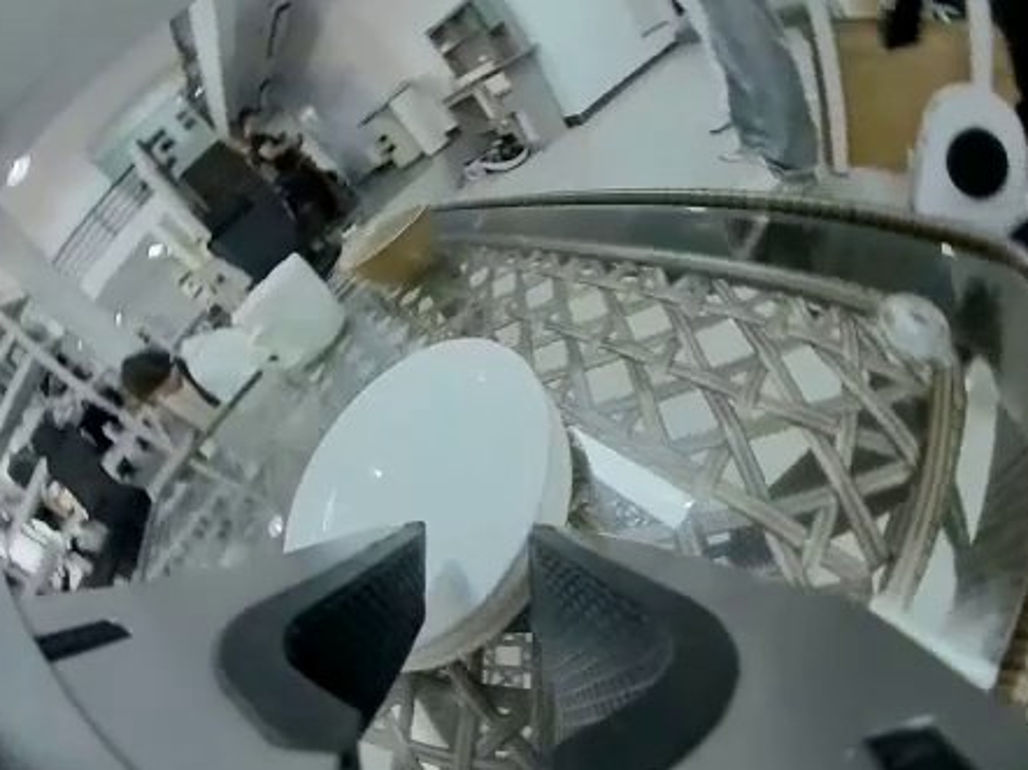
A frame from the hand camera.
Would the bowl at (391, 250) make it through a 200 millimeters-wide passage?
Yes.
